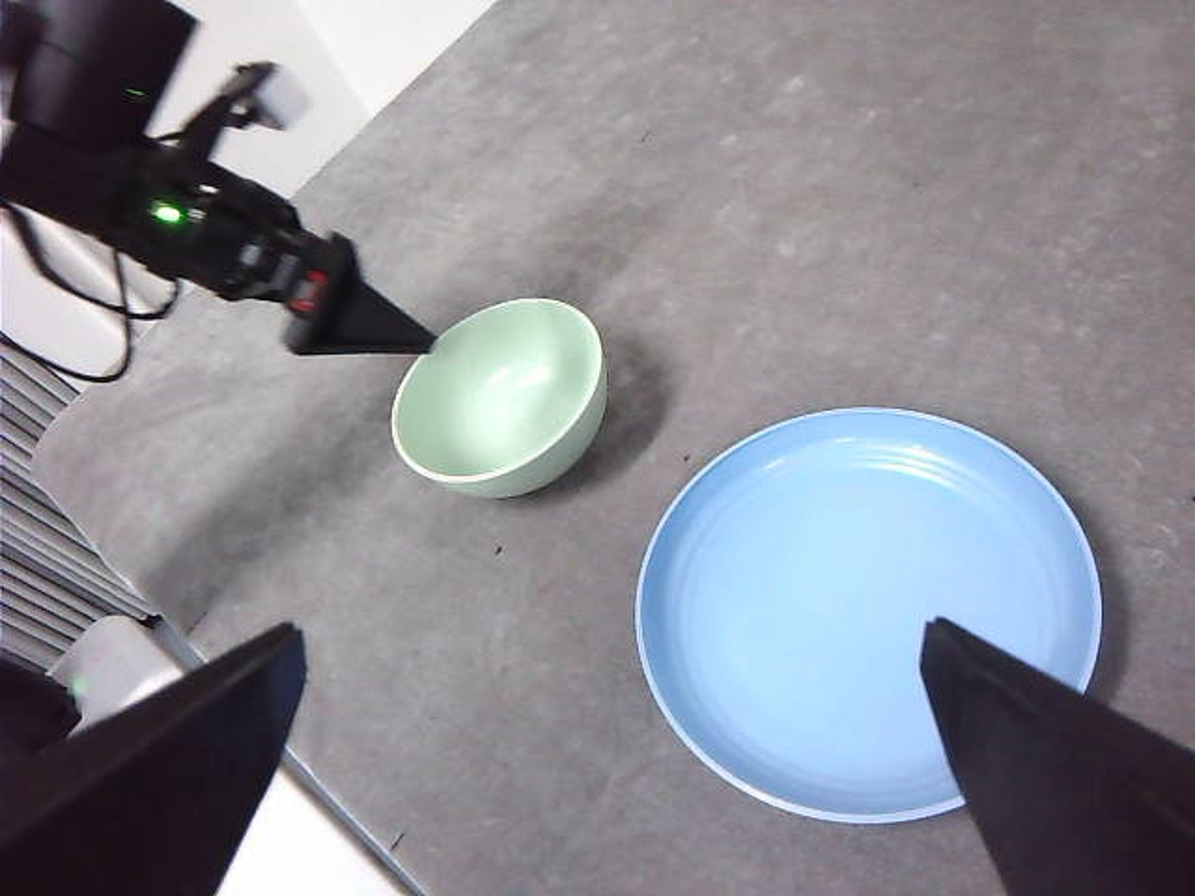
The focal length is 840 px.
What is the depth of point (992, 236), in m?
0.499
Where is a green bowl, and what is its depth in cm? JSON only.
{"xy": [499, 409], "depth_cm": 54.5}
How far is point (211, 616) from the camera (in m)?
0.534
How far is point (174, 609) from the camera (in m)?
0.548
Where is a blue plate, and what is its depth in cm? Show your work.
Position in the image: (807, 555)
Opposite edges: (703, 759), (1019, 457)
Apparent size = √((1019 - 703)² + (759 - 457)²) = 437 px
Real size ≈ 19.7 cm
Distance = focal length · real size / apparent size = 840 · 19.7 / 437 = 37.9 cm
